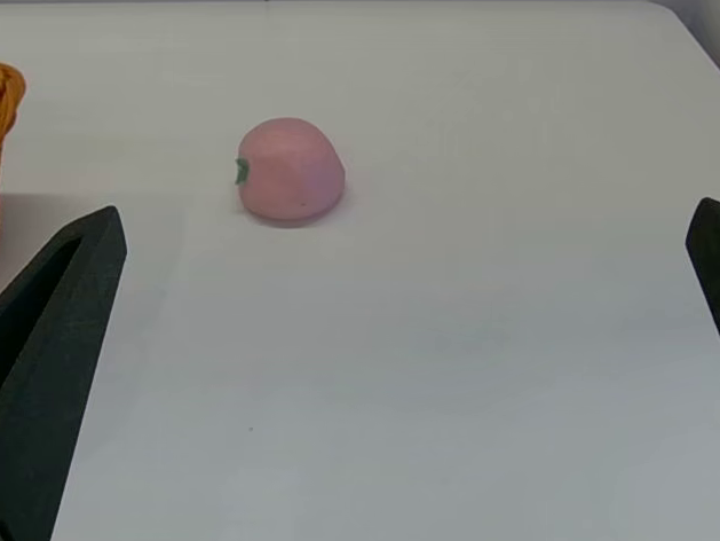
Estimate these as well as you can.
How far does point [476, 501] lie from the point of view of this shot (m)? ~0.309 metres
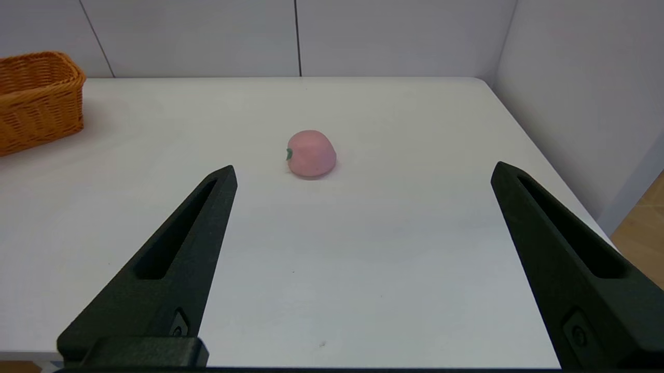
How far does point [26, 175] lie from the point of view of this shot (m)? ~0.454 metres
